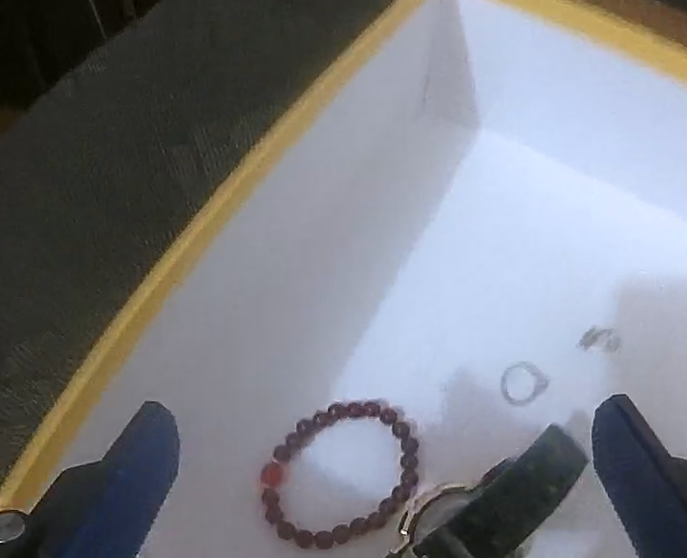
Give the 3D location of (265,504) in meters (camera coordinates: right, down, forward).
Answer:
(-0.033, 0.093, 0.228)

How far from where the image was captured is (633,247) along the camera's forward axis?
0.30m

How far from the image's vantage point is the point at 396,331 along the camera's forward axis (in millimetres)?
272

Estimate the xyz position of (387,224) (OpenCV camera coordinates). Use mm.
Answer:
(23, -28, 301)

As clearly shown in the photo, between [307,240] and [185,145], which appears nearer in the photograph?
[307,240]

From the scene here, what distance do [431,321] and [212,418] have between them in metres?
0.11

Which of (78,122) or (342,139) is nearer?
(342,139)

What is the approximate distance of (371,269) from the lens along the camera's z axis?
11.31 inches

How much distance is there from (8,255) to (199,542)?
0.18 m

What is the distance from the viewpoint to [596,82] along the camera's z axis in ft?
0.90

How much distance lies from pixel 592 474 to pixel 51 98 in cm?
38.9

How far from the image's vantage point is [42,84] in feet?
2.88

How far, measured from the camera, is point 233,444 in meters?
0.24

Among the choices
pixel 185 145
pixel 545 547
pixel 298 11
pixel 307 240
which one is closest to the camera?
pixel 545 547

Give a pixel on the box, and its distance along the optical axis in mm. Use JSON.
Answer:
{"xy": [206, 240], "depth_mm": 177}

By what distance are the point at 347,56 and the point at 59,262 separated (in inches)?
7.24

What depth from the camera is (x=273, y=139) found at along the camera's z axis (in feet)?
0.62

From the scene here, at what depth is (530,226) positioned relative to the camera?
1.003 feet
